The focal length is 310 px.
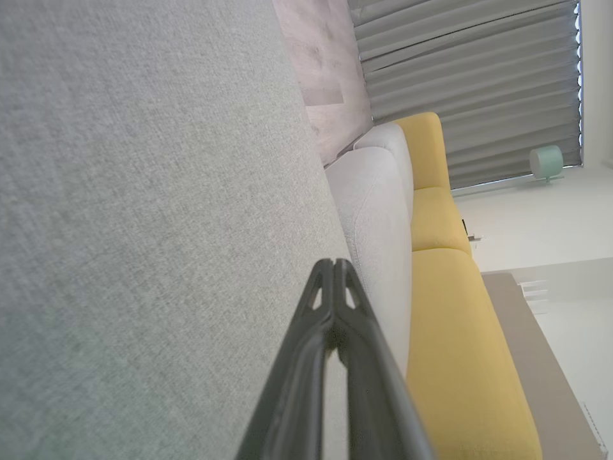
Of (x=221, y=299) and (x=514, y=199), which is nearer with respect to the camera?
(x=221, y=299)

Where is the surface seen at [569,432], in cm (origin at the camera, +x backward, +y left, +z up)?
(-87.9, -84.8, -65.5)

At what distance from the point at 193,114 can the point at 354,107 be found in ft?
8.59

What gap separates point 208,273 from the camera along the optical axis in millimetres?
157

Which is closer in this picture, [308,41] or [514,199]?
[308,41]

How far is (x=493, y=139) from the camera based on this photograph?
10.410 ft

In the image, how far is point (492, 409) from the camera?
0.75m

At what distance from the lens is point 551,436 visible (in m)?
0.89

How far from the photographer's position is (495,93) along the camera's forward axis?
301.7 cm

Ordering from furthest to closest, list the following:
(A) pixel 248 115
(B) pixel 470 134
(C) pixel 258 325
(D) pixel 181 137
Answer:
(B) pixel 470 134 > (A) pixel 248 115 > (C) pixel 258 325 > (D) pixel 181 137

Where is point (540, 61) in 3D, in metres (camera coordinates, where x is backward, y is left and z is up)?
(-2.806, -2.240, 1.631)

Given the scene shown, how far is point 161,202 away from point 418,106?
361.4 centimetres

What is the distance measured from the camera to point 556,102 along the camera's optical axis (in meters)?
2.88

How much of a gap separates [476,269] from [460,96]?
2420 mm

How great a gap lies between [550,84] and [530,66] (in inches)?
10.83

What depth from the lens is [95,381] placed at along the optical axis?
4.14 inches

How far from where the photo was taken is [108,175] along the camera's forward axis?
122 millimetres

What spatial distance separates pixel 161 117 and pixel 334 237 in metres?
0.24

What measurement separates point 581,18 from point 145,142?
156.36 inches

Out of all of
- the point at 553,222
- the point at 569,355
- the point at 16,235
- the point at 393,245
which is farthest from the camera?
the point at 553,222

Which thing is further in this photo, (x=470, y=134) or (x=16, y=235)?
(x=470, y=134)

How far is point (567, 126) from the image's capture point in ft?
9.60

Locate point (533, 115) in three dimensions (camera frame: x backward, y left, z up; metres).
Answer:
(-2.985, -2.301, 1.166)
